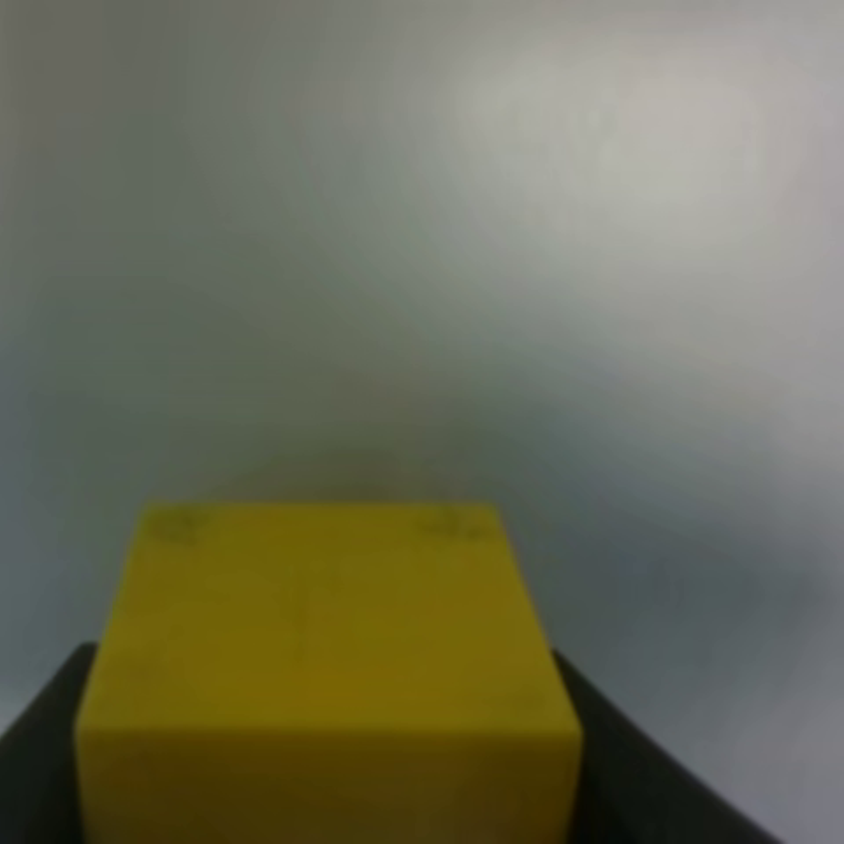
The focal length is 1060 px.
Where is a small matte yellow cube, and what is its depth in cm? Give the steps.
Location: (326, 686)
Endpoints: (90, 673), (558, 673)
Apparent size = 558 − 90 = 468 px
Physical size ≈ 4.5 cm
Distance from the camera = focal length × physical size ÷ apparent size = 1060 × 4.5 ÷ 468 = 10.2 cm
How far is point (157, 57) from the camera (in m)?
0.129
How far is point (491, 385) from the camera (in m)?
0.143
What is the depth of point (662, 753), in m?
0.097
